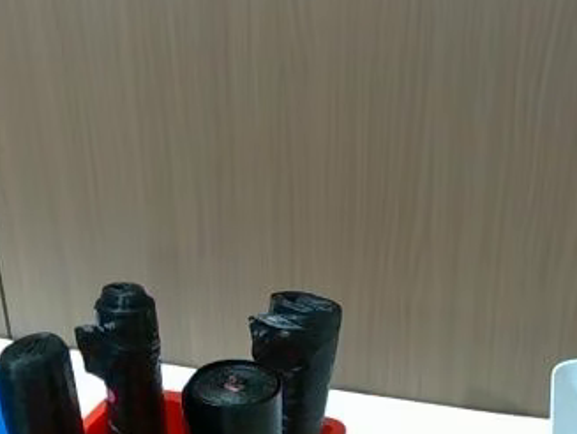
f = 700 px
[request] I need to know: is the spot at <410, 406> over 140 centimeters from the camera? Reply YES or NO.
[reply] NO.
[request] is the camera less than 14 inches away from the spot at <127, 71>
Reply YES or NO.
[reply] NO.
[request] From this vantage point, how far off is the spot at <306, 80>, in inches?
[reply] 23 inches.
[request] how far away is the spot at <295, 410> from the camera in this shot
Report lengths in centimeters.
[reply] 42 centimeters.
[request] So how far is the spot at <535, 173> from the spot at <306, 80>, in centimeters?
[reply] 20 centimeters.
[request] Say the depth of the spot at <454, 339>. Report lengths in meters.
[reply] 0.60 meters.
